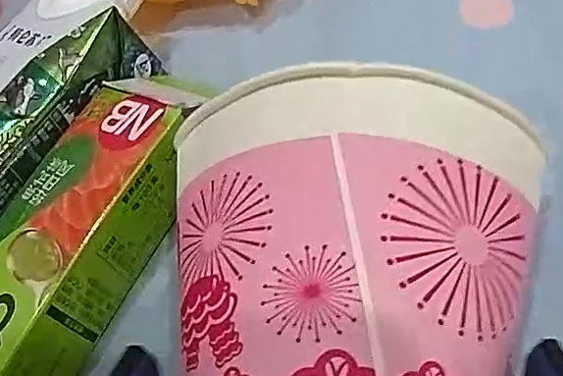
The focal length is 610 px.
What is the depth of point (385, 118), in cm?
11.7
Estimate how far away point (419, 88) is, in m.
0.119
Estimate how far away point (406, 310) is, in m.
0.106
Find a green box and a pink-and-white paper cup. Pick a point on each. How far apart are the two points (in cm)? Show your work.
Green box: at (9, 341), depth ≈ 12.9 cm
Pink-and-white paper cup: at (352, 208), depth ≈ 11.1 cm
Gap across the image ≈ 8.9 cm
Depth gap = 12.9 - 11.1 = 1.8 cm
Distance = √(gap across the image² + depth gap²) = √(8.9² + 1.8²) = 9.1 cm
